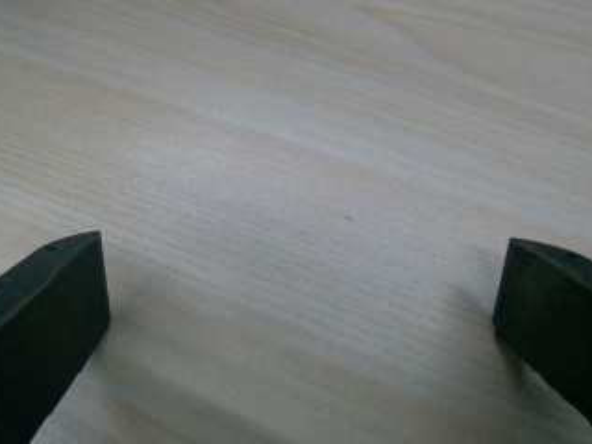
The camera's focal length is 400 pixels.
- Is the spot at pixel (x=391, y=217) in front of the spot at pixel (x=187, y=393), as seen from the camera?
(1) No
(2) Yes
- (1)
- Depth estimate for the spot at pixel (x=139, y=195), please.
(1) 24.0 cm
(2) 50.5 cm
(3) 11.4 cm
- (3)
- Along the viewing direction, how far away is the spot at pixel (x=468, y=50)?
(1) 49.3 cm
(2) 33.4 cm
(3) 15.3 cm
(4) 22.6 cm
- (3)
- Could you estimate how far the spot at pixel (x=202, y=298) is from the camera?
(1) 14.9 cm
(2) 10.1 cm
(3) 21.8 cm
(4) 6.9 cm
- (2)
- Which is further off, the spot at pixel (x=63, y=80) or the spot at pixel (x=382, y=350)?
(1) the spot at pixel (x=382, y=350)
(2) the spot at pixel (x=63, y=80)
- (2)
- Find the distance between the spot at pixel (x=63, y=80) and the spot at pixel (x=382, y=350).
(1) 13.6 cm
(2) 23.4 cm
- (1)
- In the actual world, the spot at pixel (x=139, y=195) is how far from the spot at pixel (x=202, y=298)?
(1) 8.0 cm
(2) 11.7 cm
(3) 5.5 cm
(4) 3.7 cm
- (4)
